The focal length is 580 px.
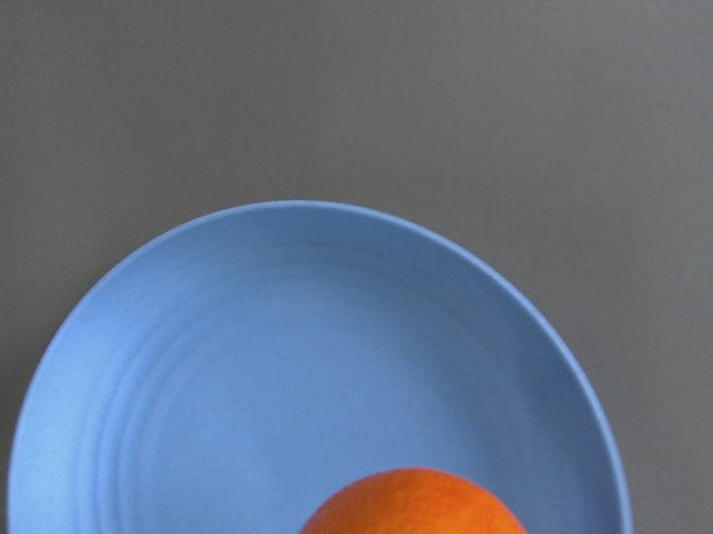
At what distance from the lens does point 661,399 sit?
0.215 metres

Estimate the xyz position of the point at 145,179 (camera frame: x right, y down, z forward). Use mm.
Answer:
(-93, -39, 257)

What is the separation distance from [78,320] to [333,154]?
0.119 m

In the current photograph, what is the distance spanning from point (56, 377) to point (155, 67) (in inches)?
5.44

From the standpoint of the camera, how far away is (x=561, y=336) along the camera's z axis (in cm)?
22.2

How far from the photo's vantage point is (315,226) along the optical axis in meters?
0.220

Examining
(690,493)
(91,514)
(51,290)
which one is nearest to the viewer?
(690,493)

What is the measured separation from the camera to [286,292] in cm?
23.6

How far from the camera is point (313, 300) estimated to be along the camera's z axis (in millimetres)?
235

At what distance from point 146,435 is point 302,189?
0.395ft

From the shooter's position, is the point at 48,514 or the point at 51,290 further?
the point at 51,290

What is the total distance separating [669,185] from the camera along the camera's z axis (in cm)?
21.8

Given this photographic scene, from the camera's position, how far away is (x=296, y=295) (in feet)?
0.774

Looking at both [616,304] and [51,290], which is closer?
[616,304]

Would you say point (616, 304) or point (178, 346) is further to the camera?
point (178, 346)

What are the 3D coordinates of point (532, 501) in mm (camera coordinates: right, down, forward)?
(64, 85, 212)

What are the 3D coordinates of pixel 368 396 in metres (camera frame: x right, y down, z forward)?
(0.005, 0.051, 0.230)

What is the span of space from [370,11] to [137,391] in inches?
7.27

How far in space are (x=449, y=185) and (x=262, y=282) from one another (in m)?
0.085

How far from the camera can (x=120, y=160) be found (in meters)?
0.260

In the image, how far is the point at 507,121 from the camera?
23.0cm

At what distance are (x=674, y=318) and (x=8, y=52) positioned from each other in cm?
31.2

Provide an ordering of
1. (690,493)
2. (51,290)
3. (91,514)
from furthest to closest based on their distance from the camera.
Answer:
(51,290) > (91,514) > (690,493)
